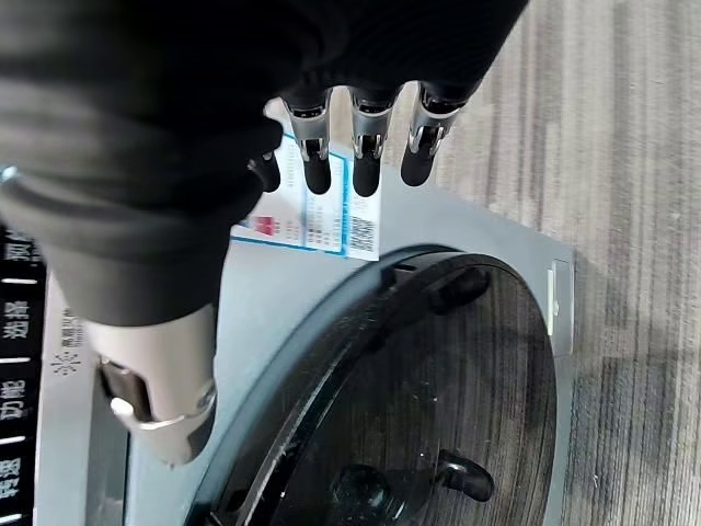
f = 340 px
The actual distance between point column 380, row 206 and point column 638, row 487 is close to 62.0cm.
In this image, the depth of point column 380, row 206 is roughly 27.0cm.
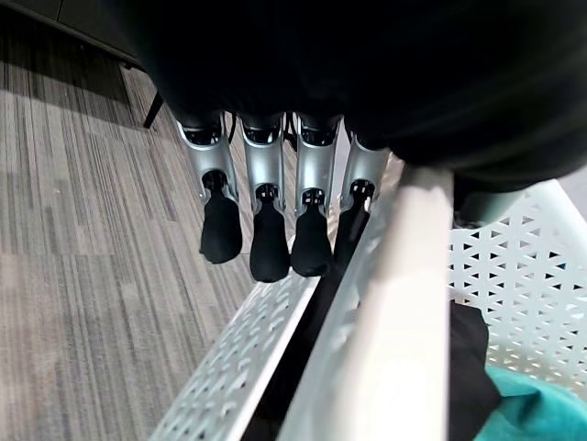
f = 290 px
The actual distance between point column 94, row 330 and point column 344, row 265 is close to 71.5cm.
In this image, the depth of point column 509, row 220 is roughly 16.3cm.
